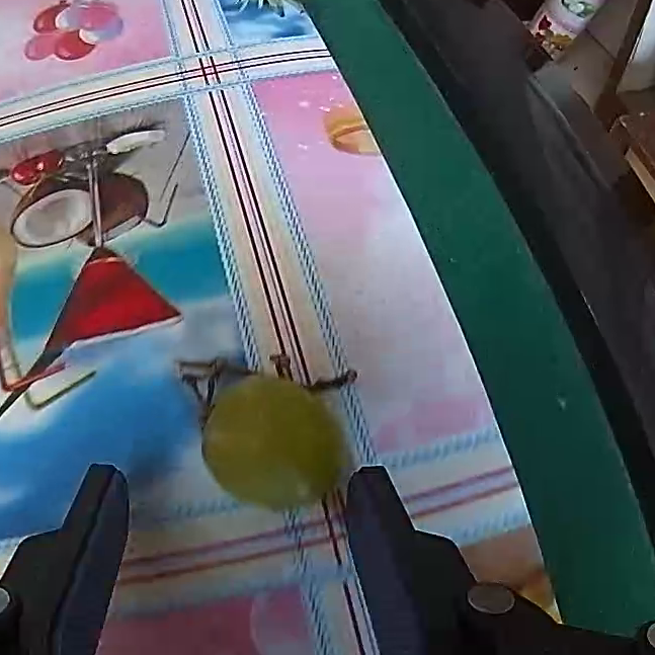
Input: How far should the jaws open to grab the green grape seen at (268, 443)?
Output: 2.9 centimeters
